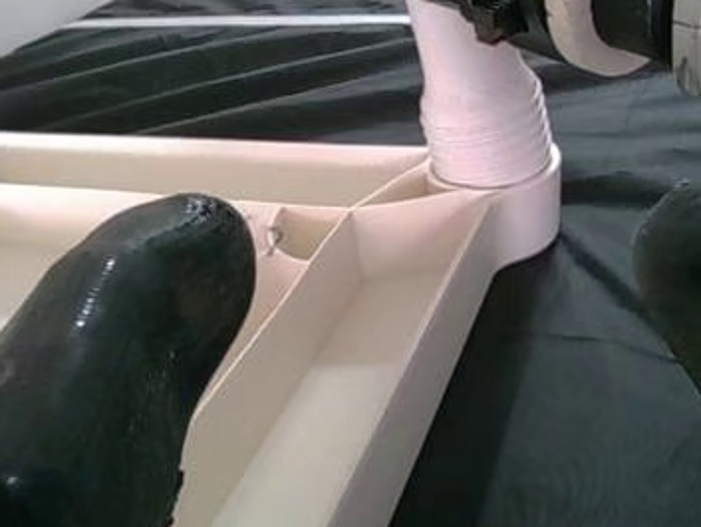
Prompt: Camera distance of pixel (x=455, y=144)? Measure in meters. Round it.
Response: 0.31 meters

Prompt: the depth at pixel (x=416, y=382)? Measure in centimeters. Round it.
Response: 25 centimeters

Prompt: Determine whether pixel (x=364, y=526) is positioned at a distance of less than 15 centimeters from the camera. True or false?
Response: false

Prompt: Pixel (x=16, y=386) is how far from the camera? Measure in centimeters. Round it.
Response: 6 centimeters

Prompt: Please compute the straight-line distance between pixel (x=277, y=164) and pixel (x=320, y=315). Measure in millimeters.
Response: 91 millimeters

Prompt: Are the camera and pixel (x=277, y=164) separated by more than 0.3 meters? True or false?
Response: true

